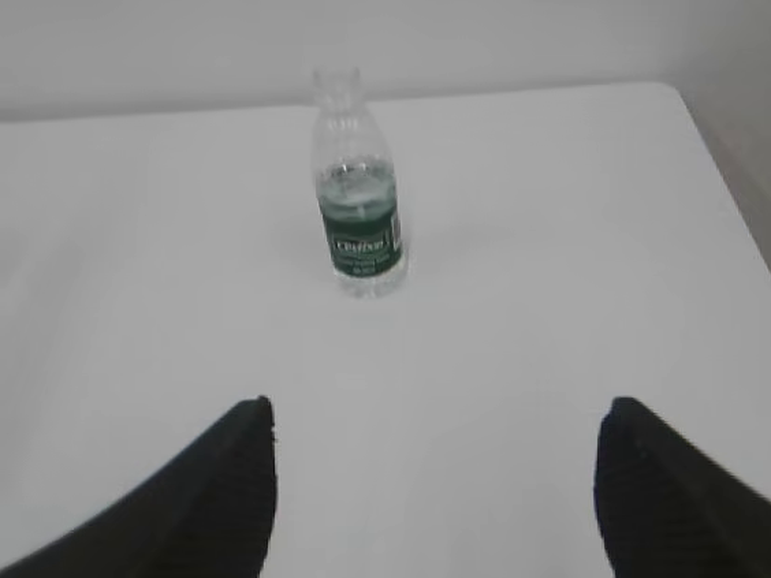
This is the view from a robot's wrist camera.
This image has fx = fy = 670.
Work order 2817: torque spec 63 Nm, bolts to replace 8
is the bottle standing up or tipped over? The bottle is standing upright.
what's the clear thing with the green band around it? It's a clear bottle with a green label.
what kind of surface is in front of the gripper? It's a plain, smooth white or light grey surface, like a tabletop.
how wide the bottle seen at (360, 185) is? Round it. 6 cm
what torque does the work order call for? 63 Nm
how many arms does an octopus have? An octopus has eight arms.
